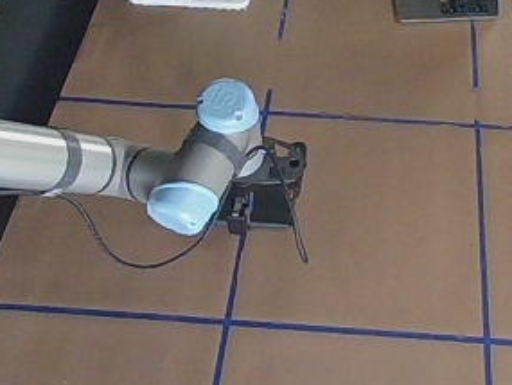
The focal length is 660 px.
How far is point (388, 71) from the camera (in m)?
1.312
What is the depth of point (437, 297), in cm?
104.4
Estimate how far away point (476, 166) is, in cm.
118.8
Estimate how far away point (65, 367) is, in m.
0.984
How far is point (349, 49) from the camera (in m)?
1.347
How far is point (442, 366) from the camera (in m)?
0.984
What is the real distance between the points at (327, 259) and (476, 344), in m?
0.267
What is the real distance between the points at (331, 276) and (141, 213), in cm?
34.6
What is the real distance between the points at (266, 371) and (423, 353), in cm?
23.4
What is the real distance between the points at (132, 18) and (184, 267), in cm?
59.5
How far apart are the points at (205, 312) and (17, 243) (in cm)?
34.7
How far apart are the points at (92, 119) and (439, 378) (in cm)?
77.4
